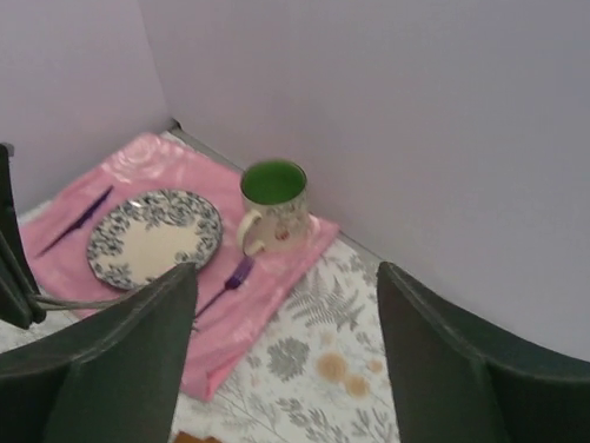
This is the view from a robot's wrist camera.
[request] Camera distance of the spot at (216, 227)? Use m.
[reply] Estimated at 0.763 metres.
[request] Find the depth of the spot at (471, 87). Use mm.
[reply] Approximately 484 millimetres.
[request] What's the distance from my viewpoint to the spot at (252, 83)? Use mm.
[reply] Maybe 742 millimetres.
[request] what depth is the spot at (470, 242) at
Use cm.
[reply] Roughly 60.3 centimetres.
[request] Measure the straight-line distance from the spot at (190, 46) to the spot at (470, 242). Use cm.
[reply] I get 57.1 centimetres.
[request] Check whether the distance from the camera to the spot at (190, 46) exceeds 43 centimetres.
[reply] Yep.
